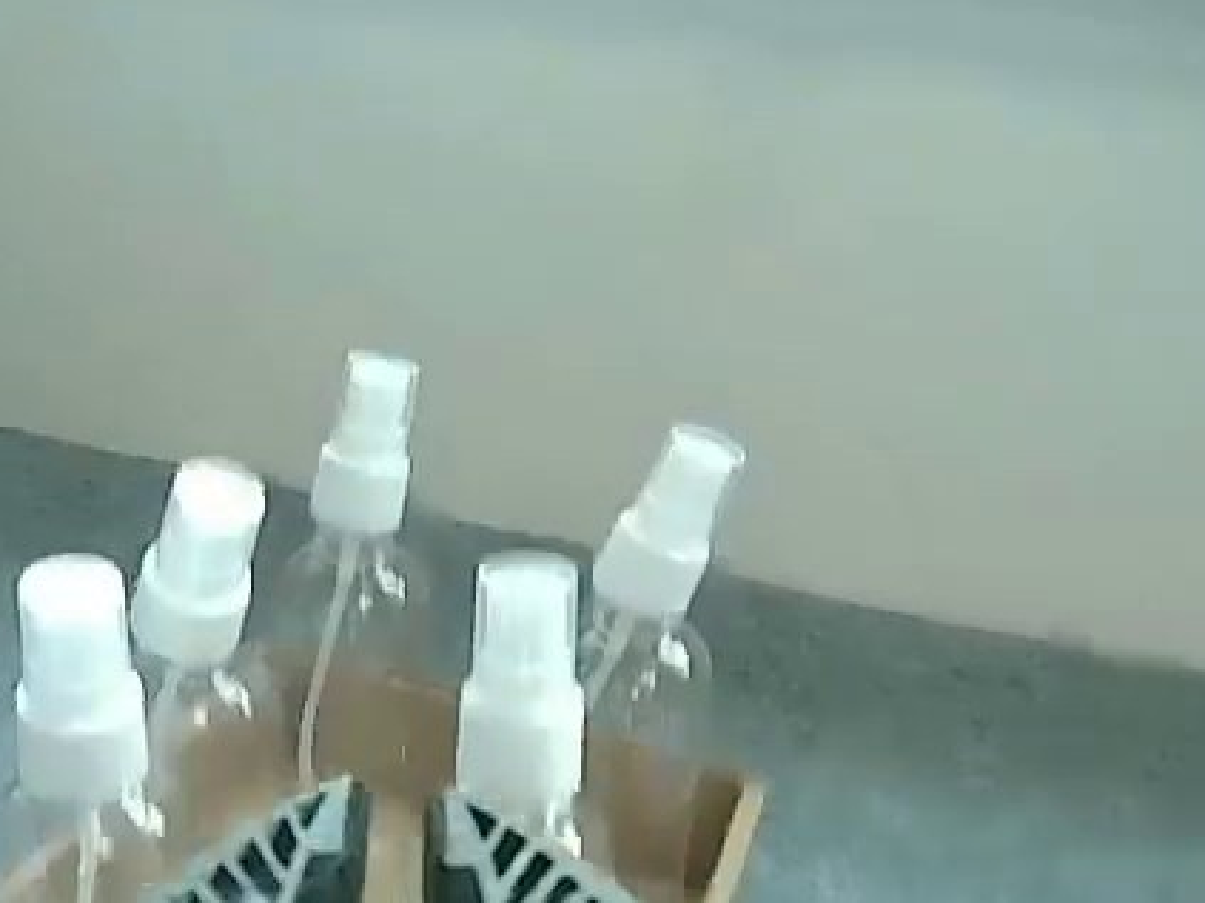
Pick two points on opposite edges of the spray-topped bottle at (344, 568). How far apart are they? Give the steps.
Physical size: about 3.5 cm
Opposite edges: (283, 568), (420, 568)
Apparent size = 420 - 283 = 137 px
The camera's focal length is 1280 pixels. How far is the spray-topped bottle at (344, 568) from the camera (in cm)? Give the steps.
Depth = focal length * physical size / apparent size = 1280 * 3.5 / 137 = 32.7 cm
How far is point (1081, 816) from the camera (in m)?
0.392
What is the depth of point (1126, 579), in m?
0.465
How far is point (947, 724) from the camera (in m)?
0.429
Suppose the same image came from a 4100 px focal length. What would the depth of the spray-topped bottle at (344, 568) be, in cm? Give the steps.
Depth = focal length * physical size / apparent size = 4100 * 3.5 / 137 = 104.7 cm
